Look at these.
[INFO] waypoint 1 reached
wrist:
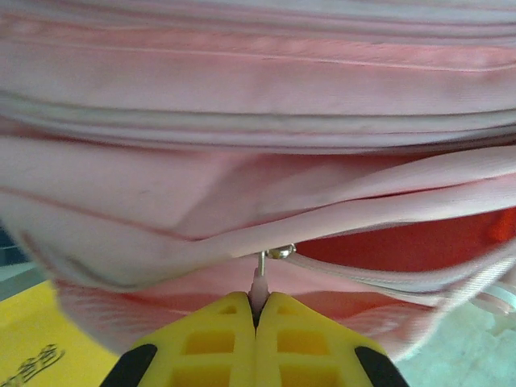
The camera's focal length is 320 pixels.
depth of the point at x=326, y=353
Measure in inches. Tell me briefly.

2.6 inches.

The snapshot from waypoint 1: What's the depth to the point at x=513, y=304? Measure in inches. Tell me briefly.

9.6 inches.

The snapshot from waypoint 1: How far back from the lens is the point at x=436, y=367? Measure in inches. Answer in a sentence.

The camera is 10.4 inches from the point at x=436, y=367.

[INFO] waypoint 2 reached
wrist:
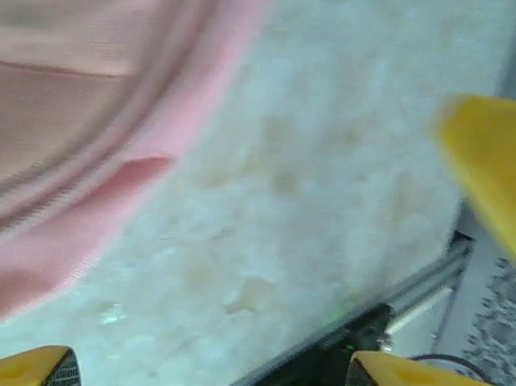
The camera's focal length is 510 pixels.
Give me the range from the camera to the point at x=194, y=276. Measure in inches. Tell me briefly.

Looks like 11.2 inches.

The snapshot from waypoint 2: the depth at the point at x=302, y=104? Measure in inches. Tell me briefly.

About 11.8 inches.

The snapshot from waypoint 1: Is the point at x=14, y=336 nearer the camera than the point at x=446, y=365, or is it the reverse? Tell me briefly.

Looks like the point at x=14, y=336.

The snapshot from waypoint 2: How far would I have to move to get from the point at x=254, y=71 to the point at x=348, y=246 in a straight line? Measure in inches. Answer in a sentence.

The distance is about 8.0 inches.

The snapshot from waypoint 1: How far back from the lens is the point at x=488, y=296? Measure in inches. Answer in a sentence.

The depth is 9.8 inches.

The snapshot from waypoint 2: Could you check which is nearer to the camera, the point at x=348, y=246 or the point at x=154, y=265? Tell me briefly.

The point at x=154, y=265, I think.

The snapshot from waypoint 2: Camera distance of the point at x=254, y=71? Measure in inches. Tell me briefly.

10.2 inches from the camera.

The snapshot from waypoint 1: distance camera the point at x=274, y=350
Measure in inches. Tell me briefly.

Maybe 2.5 inches.

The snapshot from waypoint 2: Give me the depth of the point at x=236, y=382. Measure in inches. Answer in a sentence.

The camera is 14.3 inches from the point at x=236, y=382.

